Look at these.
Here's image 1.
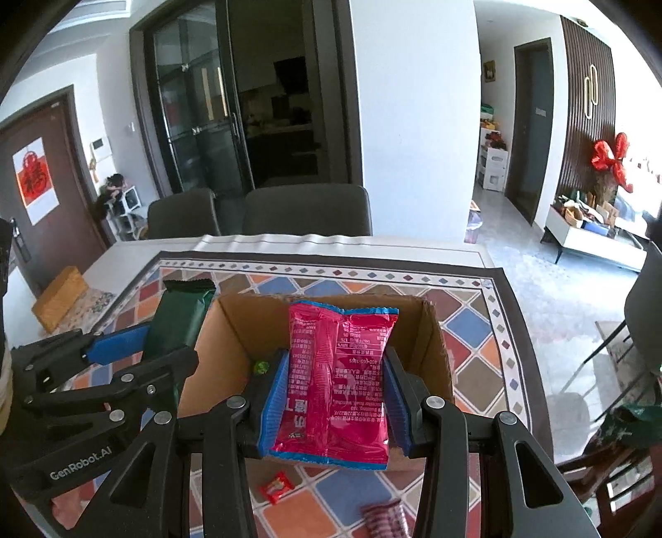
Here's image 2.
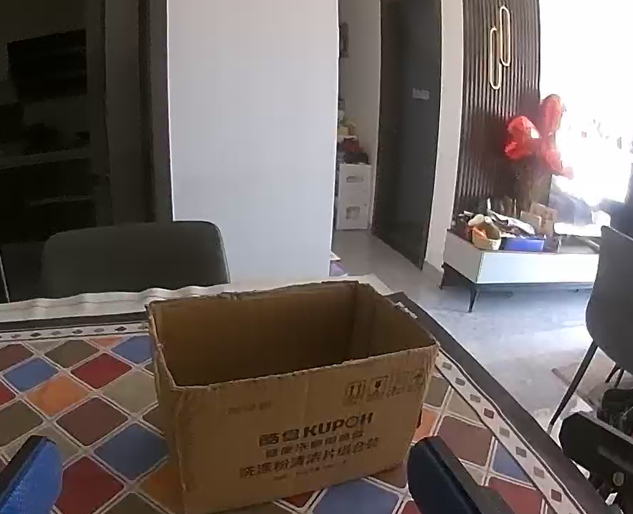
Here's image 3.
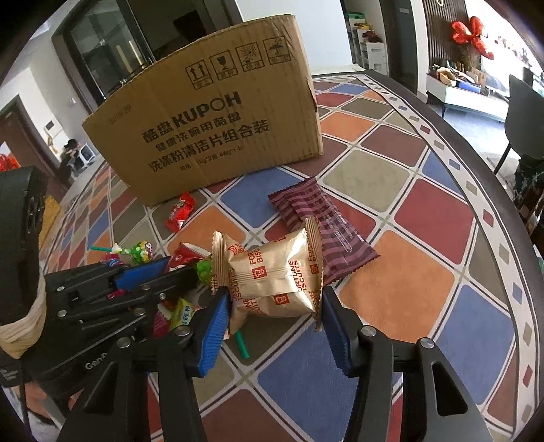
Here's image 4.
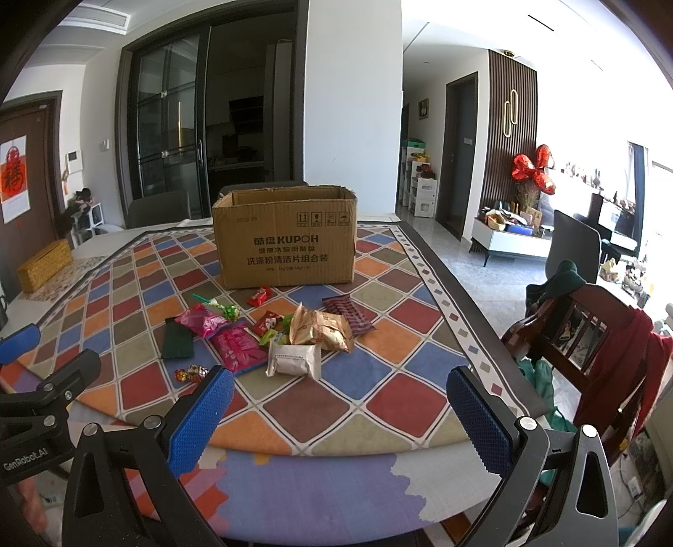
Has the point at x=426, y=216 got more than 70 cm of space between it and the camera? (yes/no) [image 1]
Yes.
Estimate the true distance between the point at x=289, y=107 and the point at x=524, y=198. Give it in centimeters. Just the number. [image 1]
322
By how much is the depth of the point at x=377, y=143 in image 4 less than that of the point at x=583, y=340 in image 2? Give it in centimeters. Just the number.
92
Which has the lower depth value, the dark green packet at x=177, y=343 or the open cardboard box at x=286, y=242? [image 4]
dark green packet
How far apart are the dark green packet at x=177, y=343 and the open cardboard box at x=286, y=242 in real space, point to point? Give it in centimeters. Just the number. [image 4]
22
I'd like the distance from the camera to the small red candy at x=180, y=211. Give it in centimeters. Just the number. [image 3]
20
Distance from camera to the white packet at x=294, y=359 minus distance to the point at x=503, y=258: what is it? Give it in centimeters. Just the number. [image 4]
-219
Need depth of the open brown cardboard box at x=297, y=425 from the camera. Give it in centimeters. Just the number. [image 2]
33
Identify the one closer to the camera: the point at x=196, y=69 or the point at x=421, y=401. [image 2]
point at x=421, y=401
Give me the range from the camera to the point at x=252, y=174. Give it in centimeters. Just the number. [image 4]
319
